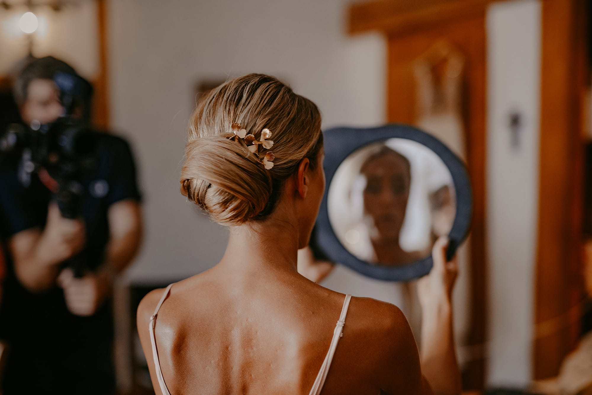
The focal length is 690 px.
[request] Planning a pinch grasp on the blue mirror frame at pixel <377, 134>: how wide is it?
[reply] 29 centimeters
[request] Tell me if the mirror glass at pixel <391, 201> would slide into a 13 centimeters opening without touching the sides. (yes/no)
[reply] No
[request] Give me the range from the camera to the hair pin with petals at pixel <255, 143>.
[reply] 89 centimeters
